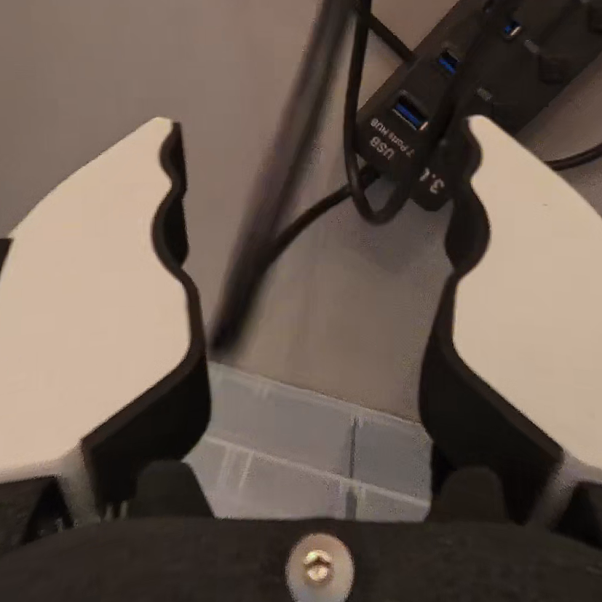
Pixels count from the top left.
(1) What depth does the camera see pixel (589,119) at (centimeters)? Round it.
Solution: Approx. 21 centimeters
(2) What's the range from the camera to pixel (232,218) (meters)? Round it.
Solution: Approx. 0.26 meters
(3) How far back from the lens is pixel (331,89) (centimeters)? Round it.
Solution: Approx. 21 centimeters
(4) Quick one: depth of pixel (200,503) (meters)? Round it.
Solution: Approx. 0.06 meters
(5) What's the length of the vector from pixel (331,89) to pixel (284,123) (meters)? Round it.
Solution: Approx. 0.03 meters
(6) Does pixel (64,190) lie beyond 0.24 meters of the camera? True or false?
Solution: False
